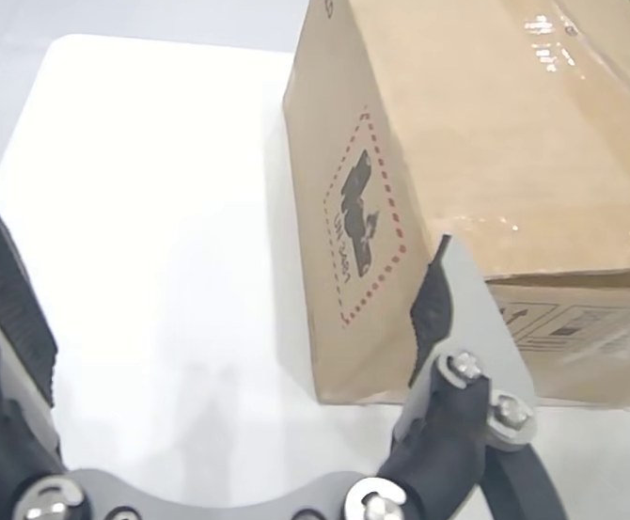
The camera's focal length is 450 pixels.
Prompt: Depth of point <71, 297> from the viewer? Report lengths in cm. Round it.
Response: 29 centimetres

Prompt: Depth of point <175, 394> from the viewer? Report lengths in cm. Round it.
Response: 28 centimetres

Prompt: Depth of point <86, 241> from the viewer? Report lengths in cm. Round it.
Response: 32 centimetres

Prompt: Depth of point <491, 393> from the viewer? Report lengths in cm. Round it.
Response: 9 centimetres

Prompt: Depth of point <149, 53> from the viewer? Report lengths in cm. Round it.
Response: 45 centimetres

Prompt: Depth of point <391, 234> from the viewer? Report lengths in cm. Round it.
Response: 21 centimetres

